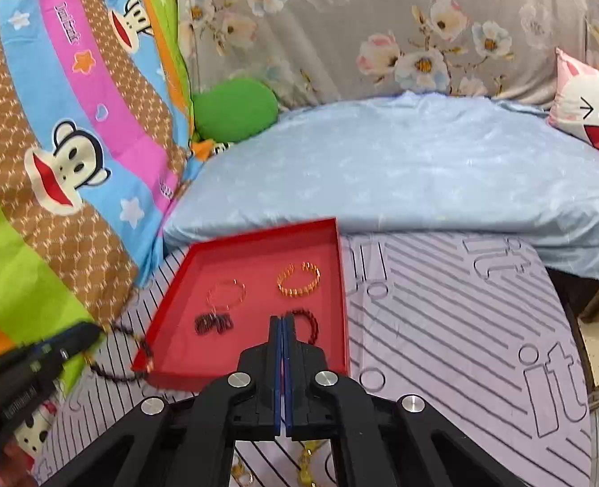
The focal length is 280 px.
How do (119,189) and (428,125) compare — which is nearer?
(119,189)

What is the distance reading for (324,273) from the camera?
0.377 meters

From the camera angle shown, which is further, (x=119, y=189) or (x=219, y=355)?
(x=119, y=189)

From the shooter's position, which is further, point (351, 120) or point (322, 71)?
point (322, 71)

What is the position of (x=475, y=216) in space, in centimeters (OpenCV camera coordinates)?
(26.9, -4.4, 36.0)

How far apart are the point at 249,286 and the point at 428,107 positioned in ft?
2.887

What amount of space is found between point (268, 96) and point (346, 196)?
0.800 metres

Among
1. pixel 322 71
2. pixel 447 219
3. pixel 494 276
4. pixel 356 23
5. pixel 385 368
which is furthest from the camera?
pixel 322 71

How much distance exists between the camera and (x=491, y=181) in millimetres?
409

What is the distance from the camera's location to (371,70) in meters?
0.908

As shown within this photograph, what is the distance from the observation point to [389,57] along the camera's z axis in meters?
0.844

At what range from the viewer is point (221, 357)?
0.301 metres

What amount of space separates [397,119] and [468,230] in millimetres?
575

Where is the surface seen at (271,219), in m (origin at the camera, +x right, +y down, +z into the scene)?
(-0.047, -0.041, 0.470)

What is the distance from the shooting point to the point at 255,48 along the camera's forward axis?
91.3 cm

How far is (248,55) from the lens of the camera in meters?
0.943

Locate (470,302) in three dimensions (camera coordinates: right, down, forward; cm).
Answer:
(20.2, 6.7, 27.5)

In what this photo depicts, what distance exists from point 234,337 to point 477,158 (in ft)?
1.883

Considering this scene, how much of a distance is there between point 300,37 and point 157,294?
1.011m

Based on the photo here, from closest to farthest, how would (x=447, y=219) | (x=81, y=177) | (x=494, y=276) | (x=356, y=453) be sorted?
1. (x=356, y=453)
2. (x=494, y=276)
3. (x=447, y=219)
4. (x=81, y=177)

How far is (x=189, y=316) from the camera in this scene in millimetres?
370

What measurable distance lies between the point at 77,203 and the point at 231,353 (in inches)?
15.96

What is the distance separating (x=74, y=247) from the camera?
369mm
